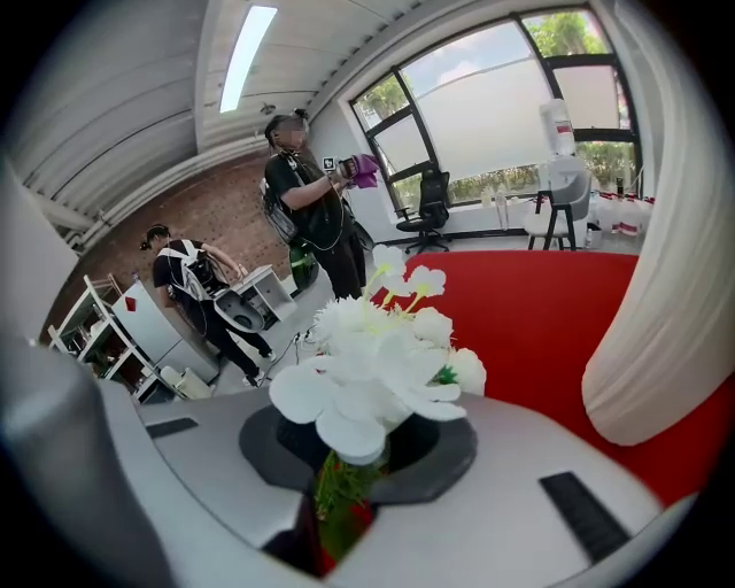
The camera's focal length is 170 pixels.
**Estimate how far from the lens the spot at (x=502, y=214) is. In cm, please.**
Approximately 165.9 centimeters.

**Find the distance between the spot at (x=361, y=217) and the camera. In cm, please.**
Approximately 328.2 centimeters.

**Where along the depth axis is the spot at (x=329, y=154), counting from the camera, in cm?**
Approximately 273.5 centimeters.

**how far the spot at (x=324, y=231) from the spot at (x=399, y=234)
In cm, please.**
Approximately 230.2 centimeters.

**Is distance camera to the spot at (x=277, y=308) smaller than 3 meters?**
Yes.

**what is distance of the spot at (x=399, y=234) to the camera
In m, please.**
Approximately 2.987 meters.

